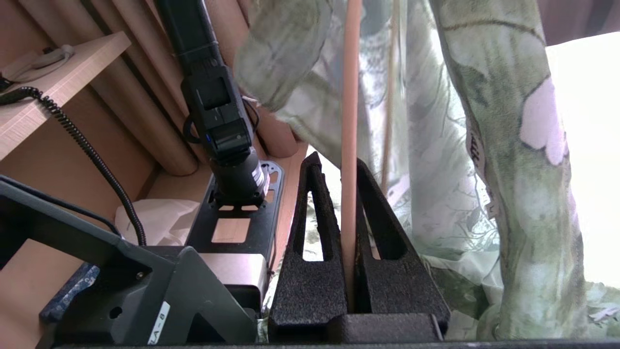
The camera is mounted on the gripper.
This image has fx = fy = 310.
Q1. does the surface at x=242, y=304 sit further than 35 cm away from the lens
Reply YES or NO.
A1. YES

